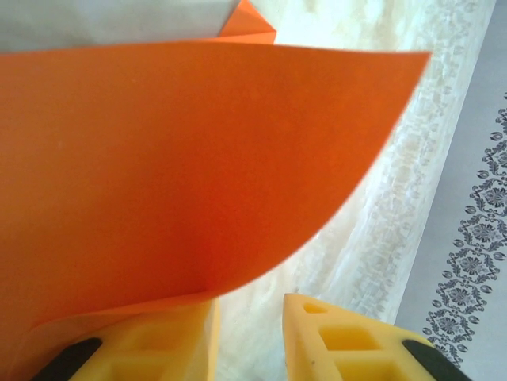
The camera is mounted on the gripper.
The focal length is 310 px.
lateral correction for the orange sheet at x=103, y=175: left
